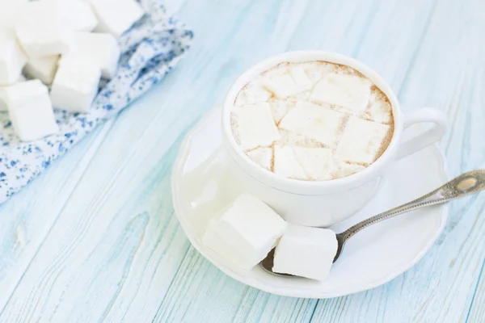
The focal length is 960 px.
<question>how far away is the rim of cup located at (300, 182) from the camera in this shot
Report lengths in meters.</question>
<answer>0.470</answer>
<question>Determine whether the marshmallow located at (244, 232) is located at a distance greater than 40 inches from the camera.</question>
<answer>No</answer>
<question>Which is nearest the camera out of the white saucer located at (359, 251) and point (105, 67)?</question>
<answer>white saucer located at (359, 251)</answer>
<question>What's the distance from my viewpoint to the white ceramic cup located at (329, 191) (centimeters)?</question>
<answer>47.3</answer>
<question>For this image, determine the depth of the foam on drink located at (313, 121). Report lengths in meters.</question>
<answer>0.499</answer>
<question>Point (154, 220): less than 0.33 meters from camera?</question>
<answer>No</answer>
